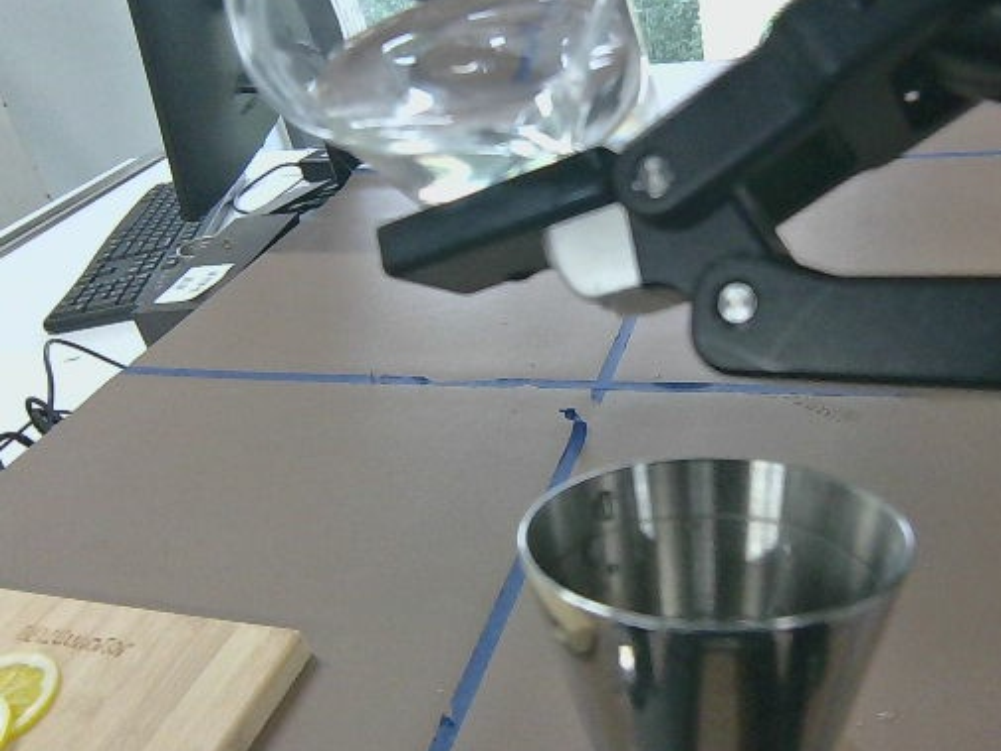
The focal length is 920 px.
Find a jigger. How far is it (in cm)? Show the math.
Position in the image: (706, 710)
Endpoints: (556, 640), (877, 640)
Apparent span = 877 − 556 = 321 px
True span ≈ 6.4 cm
Distance from the camera = focal length × true span / apparent span = 920 × 6.4 / 321 = 18.3 cm
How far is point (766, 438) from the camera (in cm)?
55.7
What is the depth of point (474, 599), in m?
0.48
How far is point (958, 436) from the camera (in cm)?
53.6
